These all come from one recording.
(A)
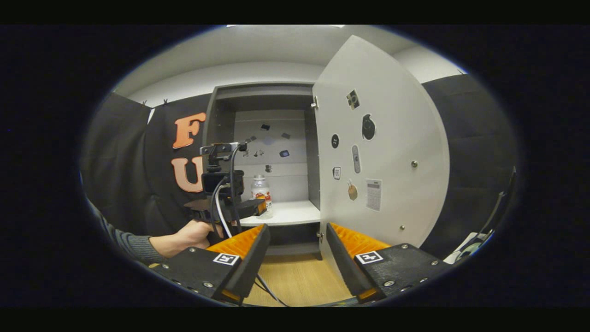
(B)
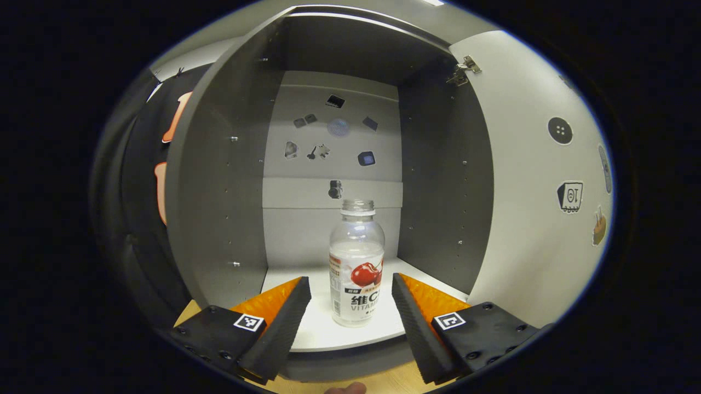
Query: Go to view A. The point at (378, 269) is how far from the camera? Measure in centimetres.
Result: 3.6
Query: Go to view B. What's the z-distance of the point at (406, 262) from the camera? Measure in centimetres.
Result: 41.2
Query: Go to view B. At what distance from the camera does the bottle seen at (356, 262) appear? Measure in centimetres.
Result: 16.9
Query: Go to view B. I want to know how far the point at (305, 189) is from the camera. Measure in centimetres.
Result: 37.2
